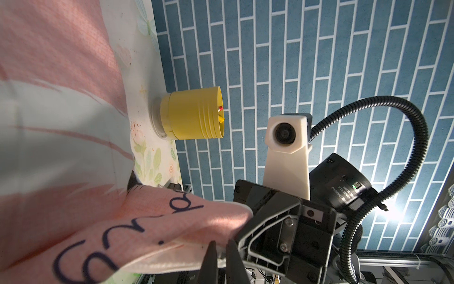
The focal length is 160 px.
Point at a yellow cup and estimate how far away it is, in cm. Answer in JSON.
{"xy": [191, 114], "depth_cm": 34.3}
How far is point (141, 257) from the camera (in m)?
0.078
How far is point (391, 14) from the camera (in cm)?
38.4
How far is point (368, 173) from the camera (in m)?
0.504
